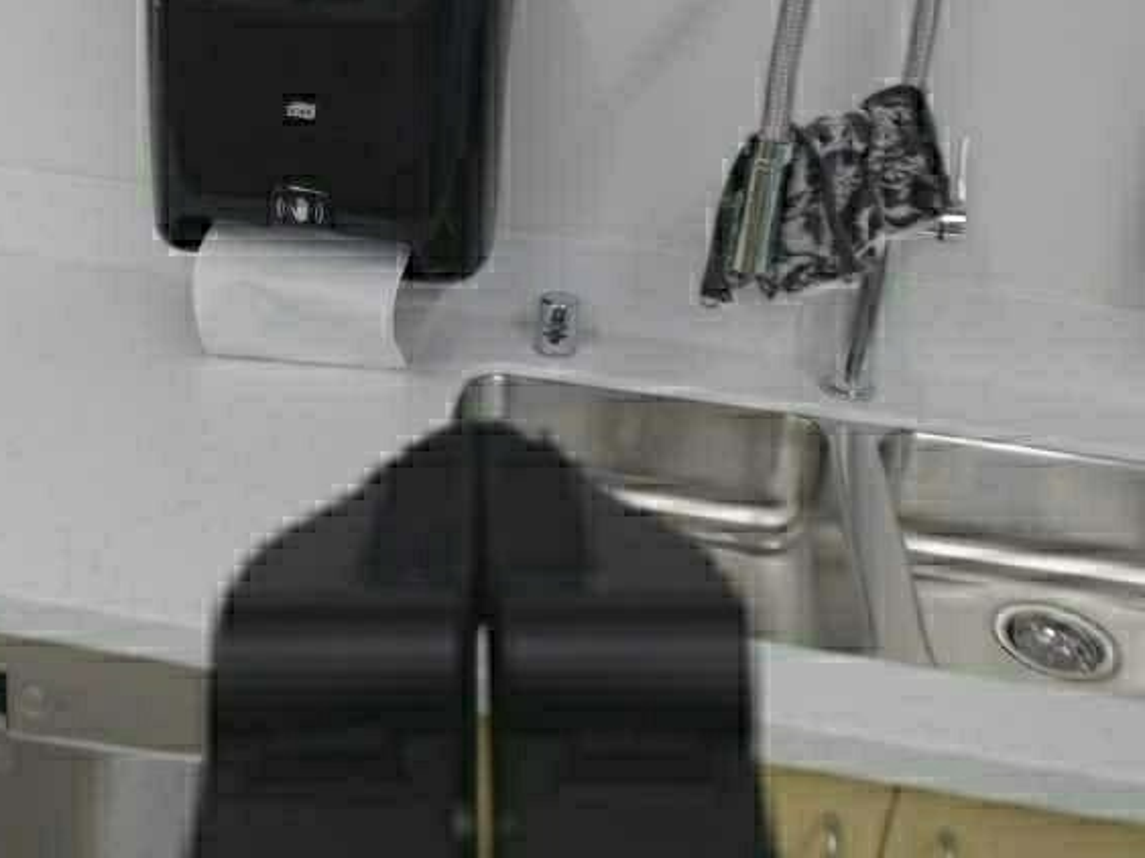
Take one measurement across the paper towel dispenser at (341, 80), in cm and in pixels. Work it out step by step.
True size ≈ 30.1 cm
Endpoints: (151, 80), (503, 80)
Size in pixels = 503 − 151 = 352 px
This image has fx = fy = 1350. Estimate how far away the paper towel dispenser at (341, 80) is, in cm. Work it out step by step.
Distance = focal length × true size / size in pixels = 1350 × 30.1 / 352 = 115.4 cm
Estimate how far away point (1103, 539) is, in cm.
123.7
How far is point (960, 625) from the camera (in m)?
1.201
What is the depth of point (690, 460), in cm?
127.7
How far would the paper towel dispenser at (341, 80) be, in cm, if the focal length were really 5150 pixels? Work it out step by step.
Distance = focal length × true size / size in pixels = 5150 × 30.1 / 352 = 440.4 cm
